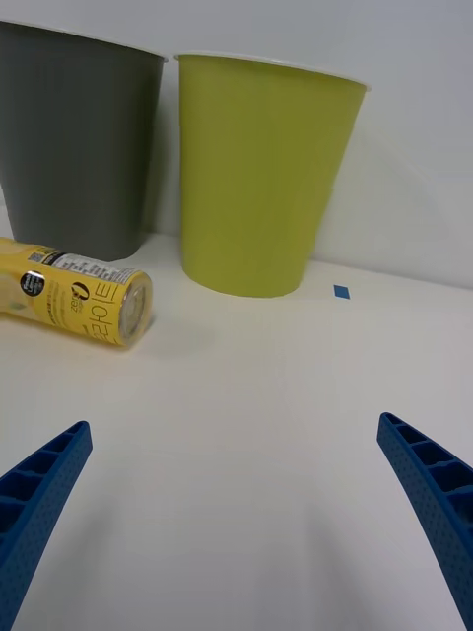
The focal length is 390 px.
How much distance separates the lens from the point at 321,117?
0.352 meters

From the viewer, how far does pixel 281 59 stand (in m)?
0.473

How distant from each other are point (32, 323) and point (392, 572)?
0.322m

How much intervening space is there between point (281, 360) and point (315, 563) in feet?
0.578

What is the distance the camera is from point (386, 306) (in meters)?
0.490

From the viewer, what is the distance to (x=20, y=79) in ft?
1.156

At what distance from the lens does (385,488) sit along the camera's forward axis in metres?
0.239

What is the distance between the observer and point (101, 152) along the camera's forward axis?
0.405 meters

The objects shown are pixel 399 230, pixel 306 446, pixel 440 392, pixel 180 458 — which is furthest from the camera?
pixel 399 230

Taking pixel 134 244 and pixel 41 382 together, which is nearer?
pixel 41 382

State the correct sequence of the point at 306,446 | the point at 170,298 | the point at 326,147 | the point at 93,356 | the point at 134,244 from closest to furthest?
1. the point at 306,446
2. the point at 93,356
3. the point at 326,147
4. the point at 170,298
5. the point at 134,244

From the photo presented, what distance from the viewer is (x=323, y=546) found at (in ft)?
0.659

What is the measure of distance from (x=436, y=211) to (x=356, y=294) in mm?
179

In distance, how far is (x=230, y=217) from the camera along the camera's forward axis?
403 mm

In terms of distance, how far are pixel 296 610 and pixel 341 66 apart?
541 mm

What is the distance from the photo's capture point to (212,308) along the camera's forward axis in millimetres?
416

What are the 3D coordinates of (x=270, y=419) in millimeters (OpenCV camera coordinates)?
(25, 74, 279)

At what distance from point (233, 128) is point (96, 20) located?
0.944 feet

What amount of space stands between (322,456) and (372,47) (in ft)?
1.551

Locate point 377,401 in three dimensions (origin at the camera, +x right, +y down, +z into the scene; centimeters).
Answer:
(11.6, 7.0, 31.4)

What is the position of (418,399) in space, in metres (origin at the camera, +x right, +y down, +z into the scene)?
(0.155, 0.071, 0.325)

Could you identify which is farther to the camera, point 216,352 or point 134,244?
point 134,244

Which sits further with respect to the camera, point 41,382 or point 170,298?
point 170,298
